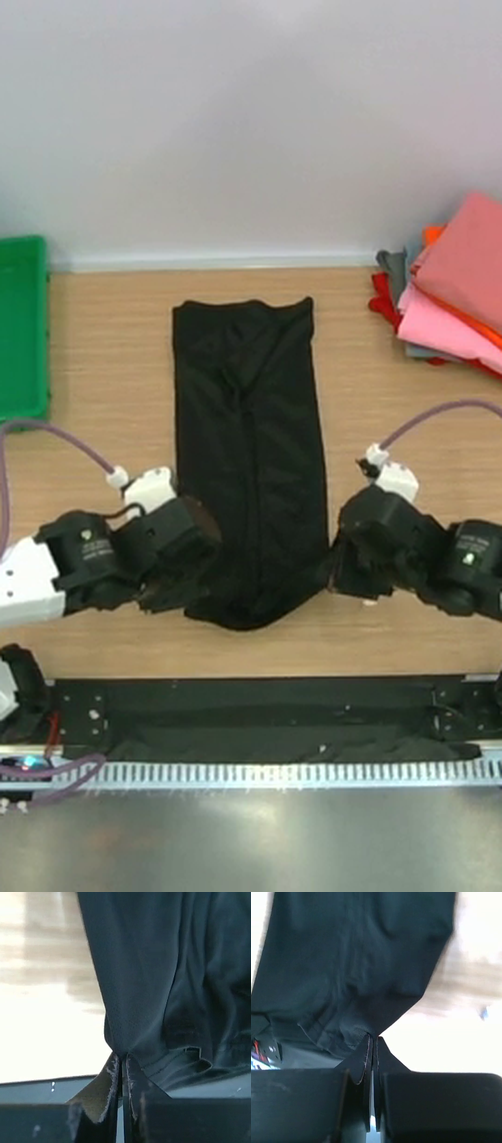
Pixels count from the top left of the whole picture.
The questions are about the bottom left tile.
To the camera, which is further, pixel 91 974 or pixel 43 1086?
pixel 43 1086

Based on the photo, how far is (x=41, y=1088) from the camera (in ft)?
0.788

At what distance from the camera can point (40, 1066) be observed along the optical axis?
9.10 inches

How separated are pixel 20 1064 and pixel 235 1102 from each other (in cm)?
21.7

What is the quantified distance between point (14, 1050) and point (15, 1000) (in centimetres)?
4.2

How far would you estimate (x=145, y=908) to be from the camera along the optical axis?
0.197m

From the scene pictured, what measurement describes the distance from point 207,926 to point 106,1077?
6.32 inches

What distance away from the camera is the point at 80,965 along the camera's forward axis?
0.205 meters

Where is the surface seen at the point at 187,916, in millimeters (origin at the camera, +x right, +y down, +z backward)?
(46, -75, -206)

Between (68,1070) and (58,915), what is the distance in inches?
5.01

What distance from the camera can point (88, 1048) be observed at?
0.778ft

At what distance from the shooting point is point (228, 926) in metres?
0.219

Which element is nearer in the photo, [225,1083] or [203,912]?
[203,912]

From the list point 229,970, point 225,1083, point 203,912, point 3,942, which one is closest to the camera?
point 3,942

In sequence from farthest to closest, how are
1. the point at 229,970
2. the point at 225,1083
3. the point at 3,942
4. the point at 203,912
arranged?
the point at 225,1083
the point at 229,970
the point at 203,912
the point at 3,942

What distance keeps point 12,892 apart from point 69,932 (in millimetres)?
42

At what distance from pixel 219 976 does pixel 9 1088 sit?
0.203m

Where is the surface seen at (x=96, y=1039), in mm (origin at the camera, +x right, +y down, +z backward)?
(-25, 19, -235)

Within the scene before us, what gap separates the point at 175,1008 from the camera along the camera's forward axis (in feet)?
0.759

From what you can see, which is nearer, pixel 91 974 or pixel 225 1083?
pixel 91 974

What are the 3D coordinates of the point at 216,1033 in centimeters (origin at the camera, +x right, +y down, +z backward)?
(7.9, 1.3, -23.6)

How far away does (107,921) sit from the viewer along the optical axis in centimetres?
19.2

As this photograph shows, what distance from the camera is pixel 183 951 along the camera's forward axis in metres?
0.216
